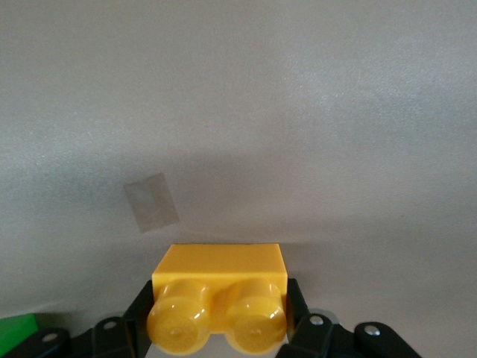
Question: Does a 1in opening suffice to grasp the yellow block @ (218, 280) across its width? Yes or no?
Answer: no

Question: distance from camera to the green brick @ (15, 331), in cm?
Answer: 16.3cm

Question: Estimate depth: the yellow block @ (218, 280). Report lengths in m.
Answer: 0.134m

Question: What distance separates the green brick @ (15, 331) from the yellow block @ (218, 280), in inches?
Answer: 5.0in

